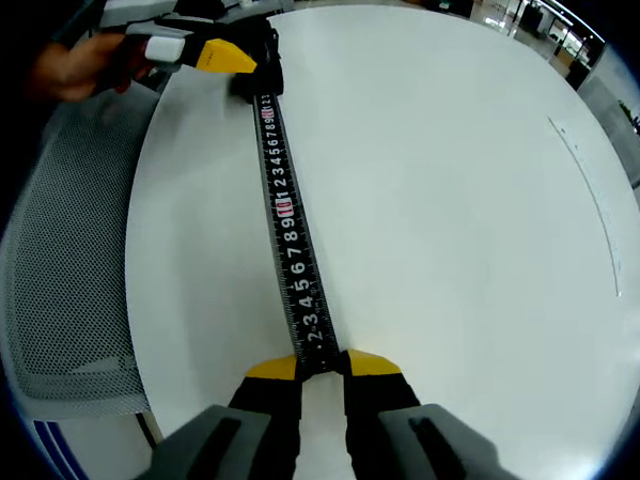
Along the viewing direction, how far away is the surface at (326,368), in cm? 10.8
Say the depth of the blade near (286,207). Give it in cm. 14.0
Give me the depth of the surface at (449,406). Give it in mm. 106
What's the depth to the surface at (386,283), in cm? 13.7
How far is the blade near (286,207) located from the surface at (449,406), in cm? 17.9
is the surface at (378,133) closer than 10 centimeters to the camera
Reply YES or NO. NO.
